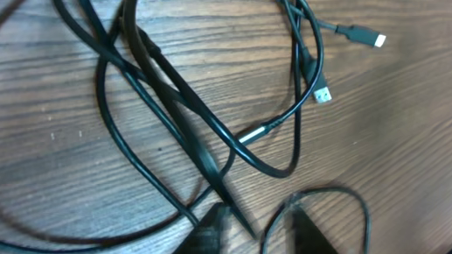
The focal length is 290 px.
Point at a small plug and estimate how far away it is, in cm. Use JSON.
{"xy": [360, 34], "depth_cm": 24.9}
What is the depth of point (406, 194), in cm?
34.0
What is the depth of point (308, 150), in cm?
25.1
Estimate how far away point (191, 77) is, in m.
0.190
